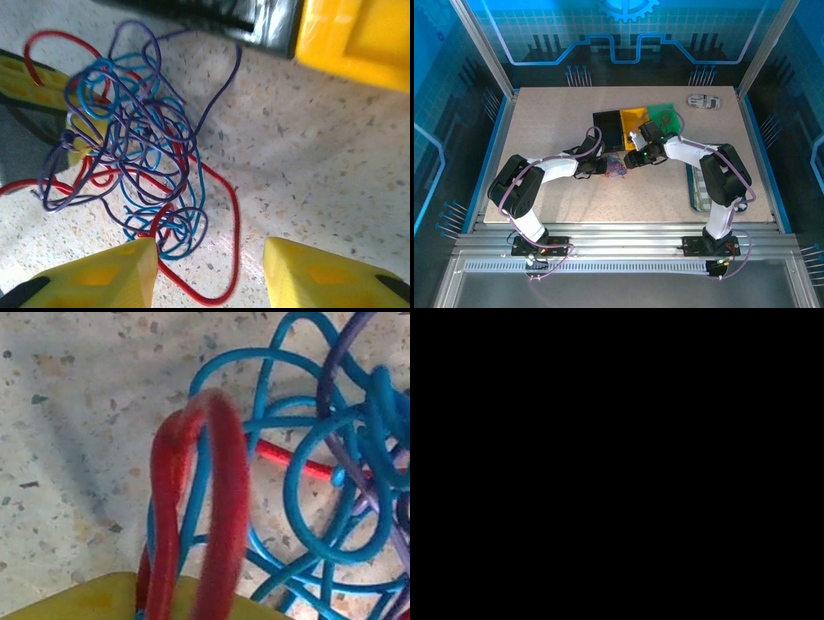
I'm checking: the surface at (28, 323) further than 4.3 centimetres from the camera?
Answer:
Yes
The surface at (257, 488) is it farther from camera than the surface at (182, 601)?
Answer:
Yes
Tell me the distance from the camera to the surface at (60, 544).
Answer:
9.6 centimetres
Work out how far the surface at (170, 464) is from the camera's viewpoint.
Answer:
6.6 centimetres
